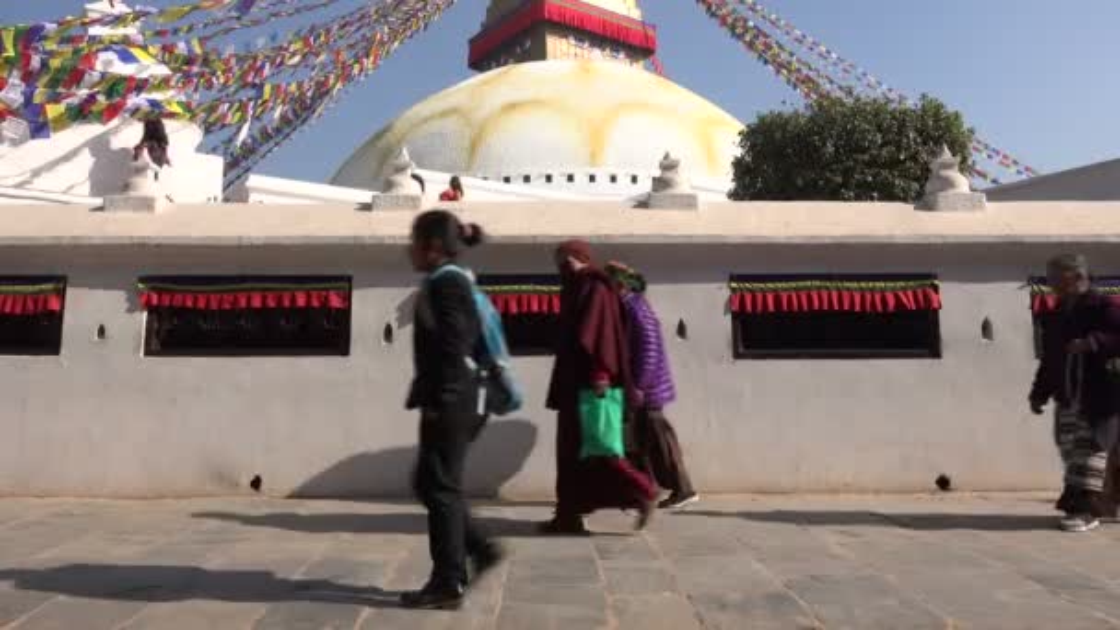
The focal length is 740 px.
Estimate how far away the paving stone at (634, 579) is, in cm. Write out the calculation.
Edge pixels: (607, 579), (672, 581)
True size ≈ 29.8 cm
Size in pixels = √((672 - 607)² + (581 - 579)²) = 65 px
Depth = focal length · true size / size in pixels = 740 · 29.8 / 65 = 339.3 cm
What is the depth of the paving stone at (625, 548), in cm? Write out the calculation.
Edge pixels: (595, 549), (654, 549)
True size ≈ 31.7 cm
Size in pixels = 654 - 595 = 59 px
Depth = focal length · true size / size in pixels = 740 · 31.7 / 59 = 397.6 cm
